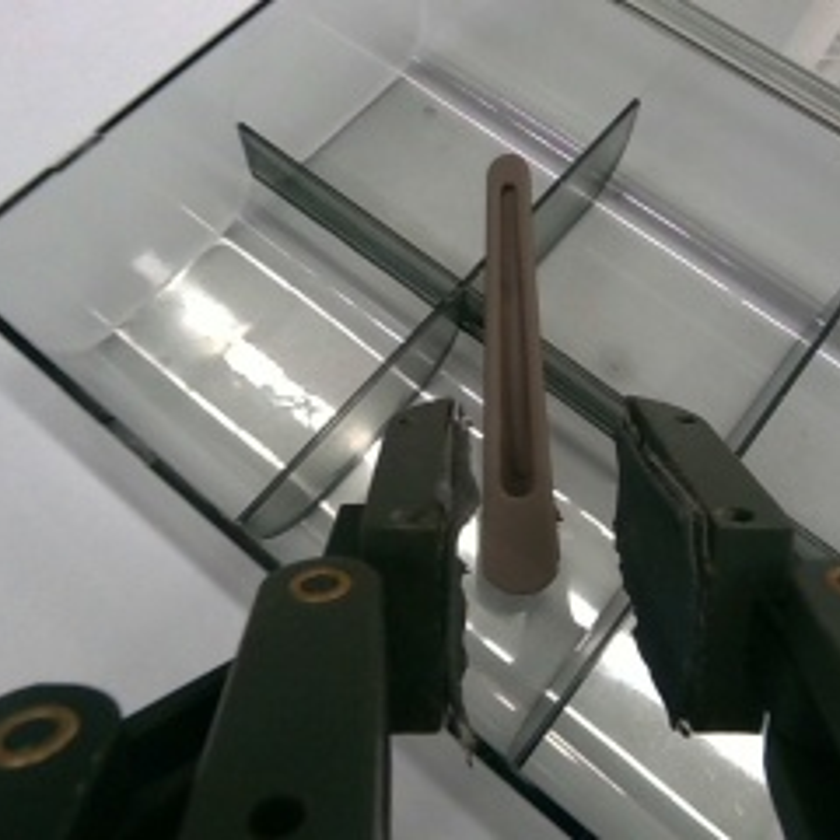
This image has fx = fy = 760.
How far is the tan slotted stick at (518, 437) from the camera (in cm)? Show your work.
Real size ≈ 8.0 cm
Endpoints: (518, 159), (518, 593)
Size in pixels = 593 − 159 = 434 px
Depth = focal length × real size ÷ size in pixels = 760 × 8.0 ÷ 434 = 14.0 cm
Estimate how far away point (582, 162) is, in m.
0.158
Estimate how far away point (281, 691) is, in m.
0.060
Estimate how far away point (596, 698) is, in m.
0.144
